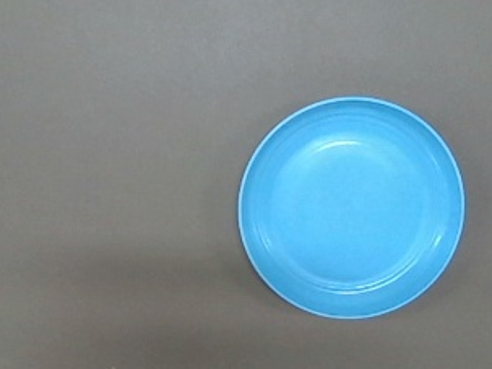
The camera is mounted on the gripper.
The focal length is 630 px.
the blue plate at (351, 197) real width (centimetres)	19.6
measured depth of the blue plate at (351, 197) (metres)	0.565
